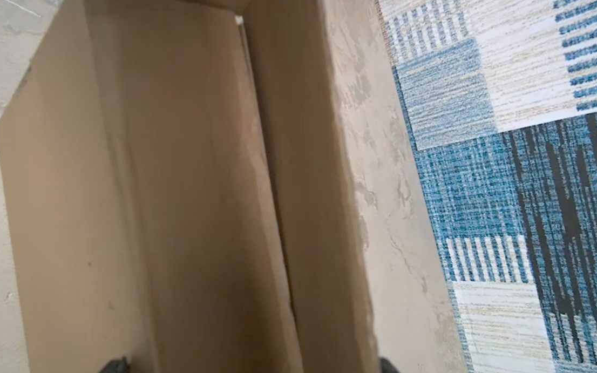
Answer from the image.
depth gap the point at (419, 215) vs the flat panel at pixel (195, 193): 0.479 m
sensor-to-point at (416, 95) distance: 0.597 m
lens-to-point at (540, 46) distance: 0.504 m
